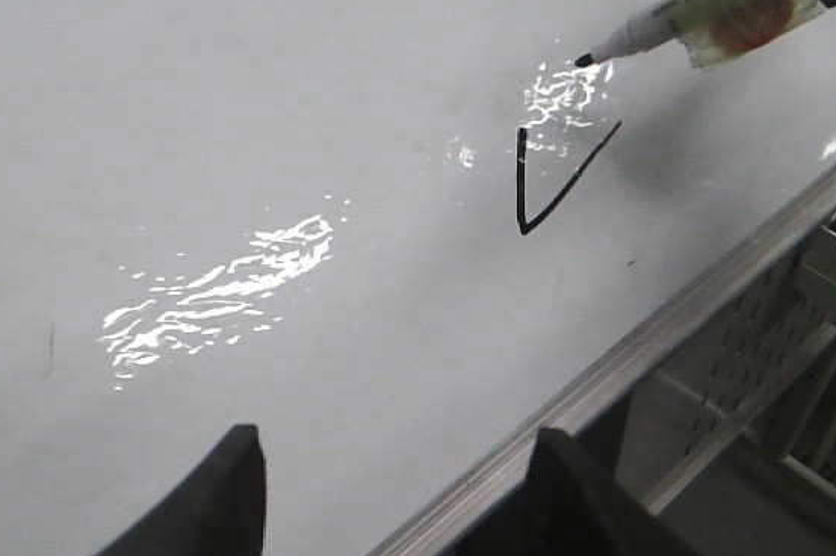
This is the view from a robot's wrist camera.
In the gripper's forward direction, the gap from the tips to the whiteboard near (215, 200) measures 16.1 centimetres.
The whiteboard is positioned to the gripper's left.
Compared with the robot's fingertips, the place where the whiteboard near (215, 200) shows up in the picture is higher.
